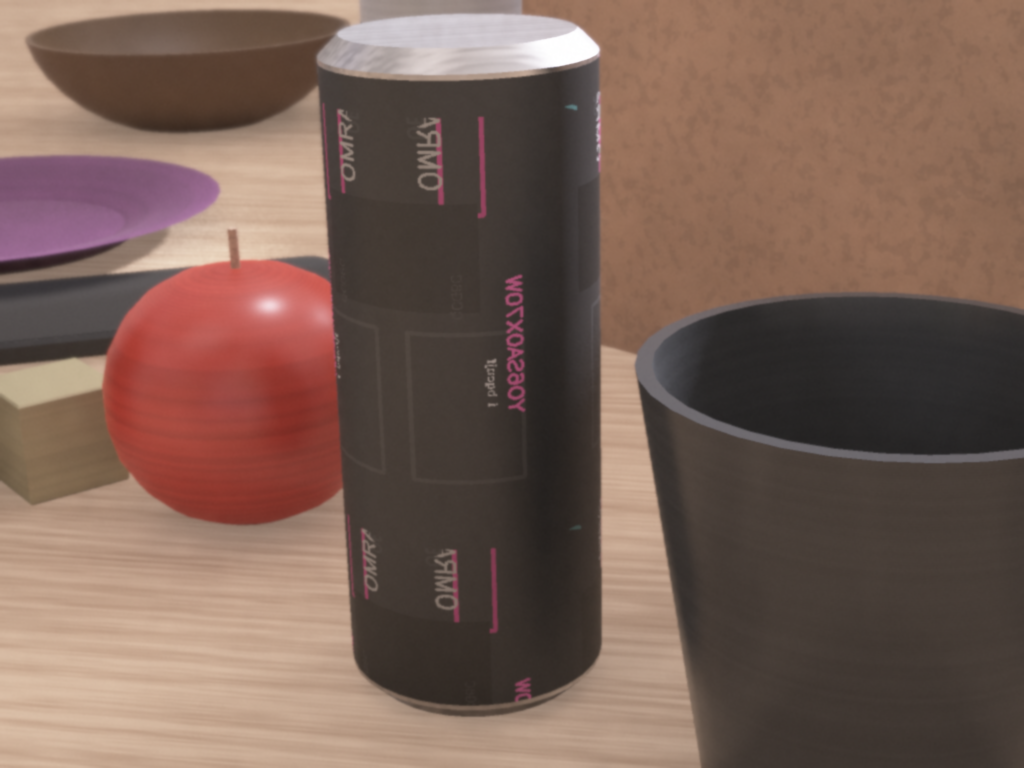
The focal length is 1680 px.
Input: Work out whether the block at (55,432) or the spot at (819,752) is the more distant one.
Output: Probably the block at (55,432).
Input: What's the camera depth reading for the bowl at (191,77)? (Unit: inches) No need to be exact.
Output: Maybe 34 inches.
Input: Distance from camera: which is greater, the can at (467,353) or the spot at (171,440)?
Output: It's the spot at (171,440).
